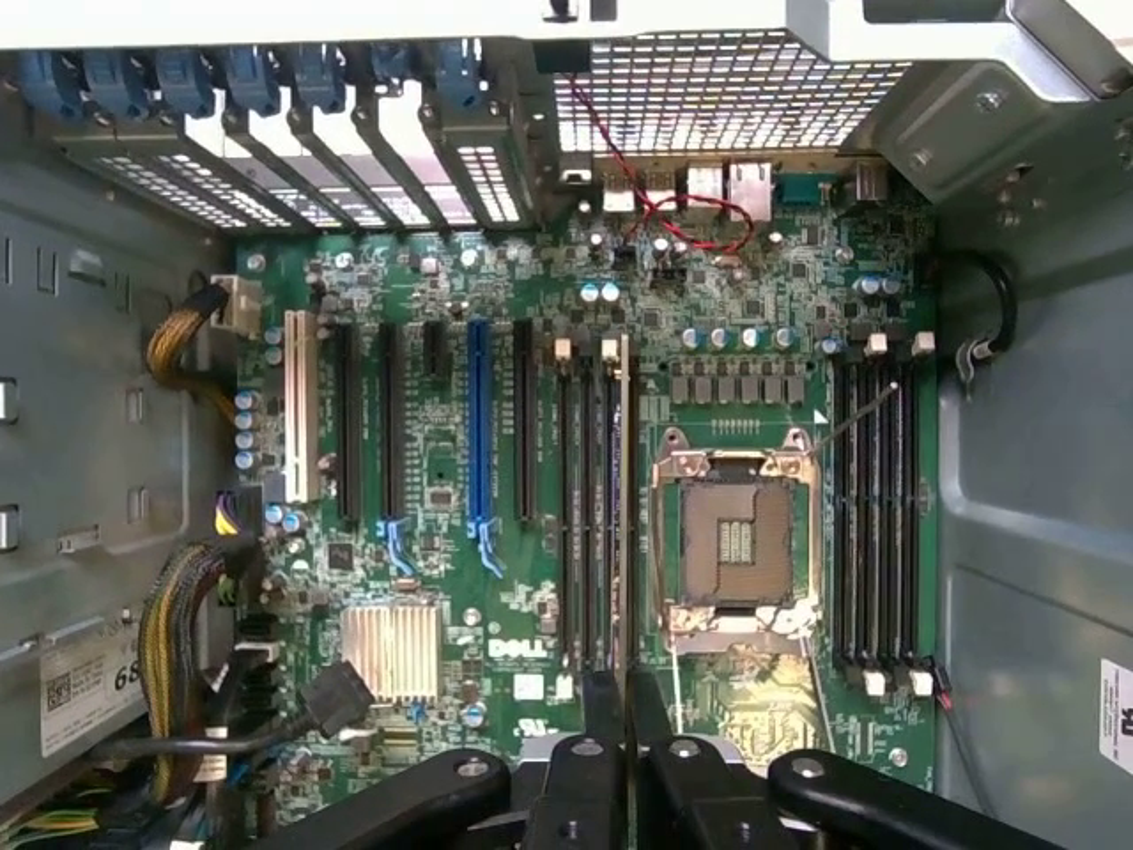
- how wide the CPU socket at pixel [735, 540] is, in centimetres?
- 7.7 centimetres
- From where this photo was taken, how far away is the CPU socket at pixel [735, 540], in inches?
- 12.5 inches
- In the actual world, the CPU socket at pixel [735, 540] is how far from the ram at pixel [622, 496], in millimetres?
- 55 millimetres
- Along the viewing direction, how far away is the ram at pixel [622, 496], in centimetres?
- 31.8 centimetres
